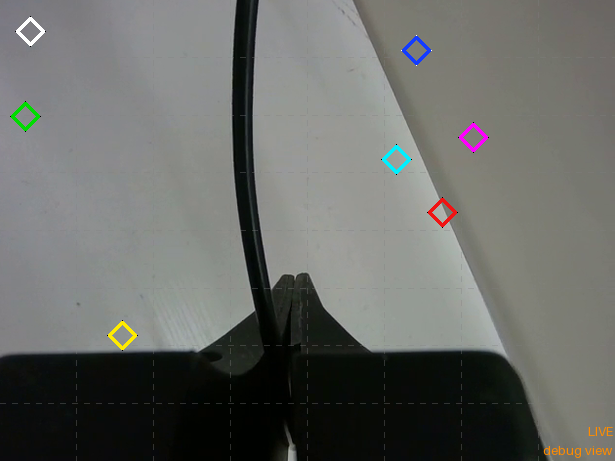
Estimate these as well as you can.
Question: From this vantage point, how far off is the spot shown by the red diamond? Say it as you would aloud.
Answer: fifty-eight centimetres

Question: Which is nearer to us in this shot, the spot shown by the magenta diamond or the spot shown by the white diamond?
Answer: the spot shown by the white diamond

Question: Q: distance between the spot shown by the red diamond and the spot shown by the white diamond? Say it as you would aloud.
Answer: fifty-three centimetres

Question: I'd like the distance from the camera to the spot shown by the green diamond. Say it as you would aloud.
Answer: thirty-three centimetres

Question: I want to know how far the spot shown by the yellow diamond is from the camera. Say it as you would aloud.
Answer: thirty-three centimetres

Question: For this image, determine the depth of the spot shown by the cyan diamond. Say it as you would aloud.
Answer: fifty-five centimetres

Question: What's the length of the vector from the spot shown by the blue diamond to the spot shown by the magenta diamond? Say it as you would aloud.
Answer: fifteen centimetres

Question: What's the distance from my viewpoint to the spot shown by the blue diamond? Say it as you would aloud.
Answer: fifty-four centimetres

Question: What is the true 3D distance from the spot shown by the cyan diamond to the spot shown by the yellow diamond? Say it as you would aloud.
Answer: forty-one centimetres

